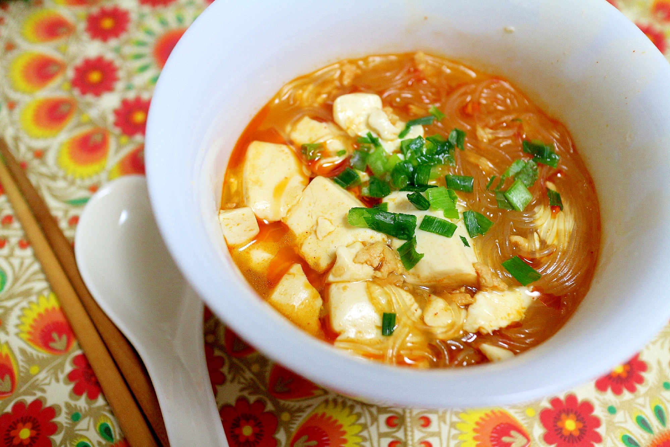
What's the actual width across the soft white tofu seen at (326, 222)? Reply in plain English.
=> Around 2.9cm, I'd say.
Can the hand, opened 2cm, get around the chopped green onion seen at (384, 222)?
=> yes
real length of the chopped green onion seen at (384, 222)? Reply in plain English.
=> My estimate is 2.4cm.
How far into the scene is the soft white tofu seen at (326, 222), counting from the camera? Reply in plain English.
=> It's roughly 19.3cm from the lens.
